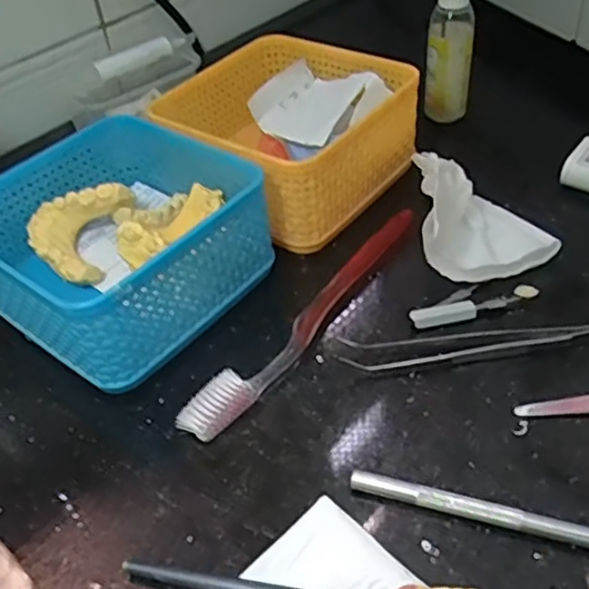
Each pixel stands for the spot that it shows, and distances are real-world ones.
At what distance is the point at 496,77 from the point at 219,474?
0.522 m

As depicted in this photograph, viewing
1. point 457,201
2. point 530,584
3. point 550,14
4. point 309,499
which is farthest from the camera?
point 550,14

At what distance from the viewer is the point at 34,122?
52.2cm

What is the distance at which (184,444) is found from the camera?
1.001 ft

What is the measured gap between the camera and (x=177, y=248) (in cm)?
31.7

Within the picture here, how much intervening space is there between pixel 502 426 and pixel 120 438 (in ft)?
0.574

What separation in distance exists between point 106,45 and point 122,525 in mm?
436

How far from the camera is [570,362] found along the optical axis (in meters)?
0.316

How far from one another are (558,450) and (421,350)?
0.077m

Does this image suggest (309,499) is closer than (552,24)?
Yes

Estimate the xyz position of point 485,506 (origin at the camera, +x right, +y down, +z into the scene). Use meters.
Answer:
(0.076, 0.084, 0.264)

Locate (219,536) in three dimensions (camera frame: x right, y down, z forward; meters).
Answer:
(-0.031, 0.099, 0.271)

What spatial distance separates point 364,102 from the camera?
41.2 cm

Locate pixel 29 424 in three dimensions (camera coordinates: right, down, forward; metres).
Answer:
(-0.128, 0.063, 0.321)

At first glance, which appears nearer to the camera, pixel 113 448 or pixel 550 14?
pixel 113 448

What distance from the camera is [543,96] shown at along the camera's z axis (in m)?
0.613

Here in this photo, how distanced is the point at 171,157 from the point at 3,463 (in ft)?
0.640

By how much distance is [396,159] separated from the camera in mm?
425

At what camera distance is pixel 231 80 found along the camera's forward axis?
0.459 metres

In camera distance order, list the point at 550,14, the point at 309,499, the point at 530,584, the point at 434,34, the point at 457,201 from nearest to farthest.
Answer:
1. the point at 530,584
2. the point at 309,499
3. the point at 457,201
4. the point at 434,34
5. the point at 550,14

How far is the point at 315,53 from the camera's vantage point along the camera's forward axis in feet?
1.492

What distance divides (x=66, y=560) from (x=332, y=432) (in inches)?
4.85
